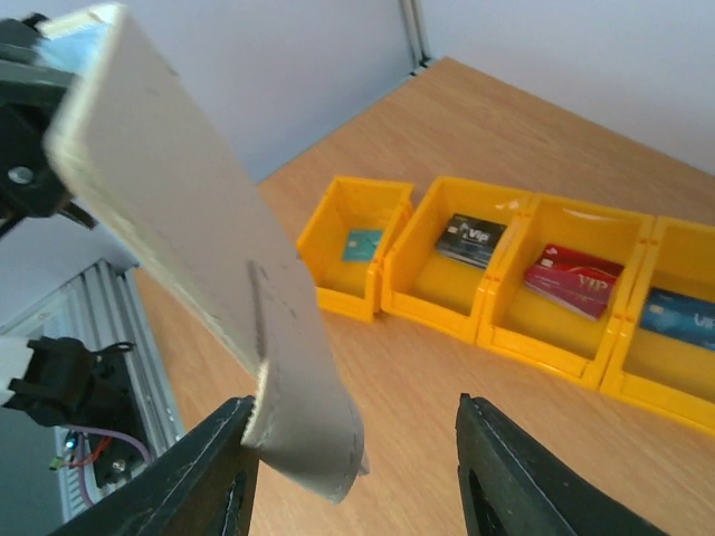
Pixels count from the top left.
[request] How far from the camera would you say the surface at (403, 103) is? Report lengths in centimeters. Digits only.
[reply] 78.9
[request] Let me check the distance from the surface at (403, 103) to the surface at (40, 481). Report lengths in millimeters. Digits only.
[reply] 792
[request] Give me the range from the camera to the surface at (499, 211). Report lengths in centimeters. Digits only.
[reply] 53.8
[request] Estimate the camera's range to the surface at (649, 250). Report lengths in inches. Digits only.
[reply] 16.2
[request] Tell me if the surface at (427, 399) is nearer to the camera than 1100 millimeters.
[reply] yes
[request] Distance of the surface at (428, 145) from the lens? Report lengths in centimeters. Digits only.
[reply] 70.6
